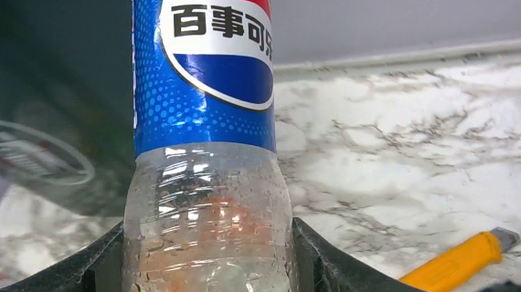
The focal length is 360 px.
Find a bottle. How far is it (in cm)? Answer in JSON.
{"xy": [211, 268], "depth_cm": 10.0}
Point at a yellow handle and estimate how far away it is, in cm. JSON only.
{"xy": [452, 268], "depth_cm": 30.9}
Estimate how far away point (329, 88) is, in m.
0.503
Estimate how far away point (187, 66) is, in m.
0.109
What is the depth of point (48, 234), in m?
0.603
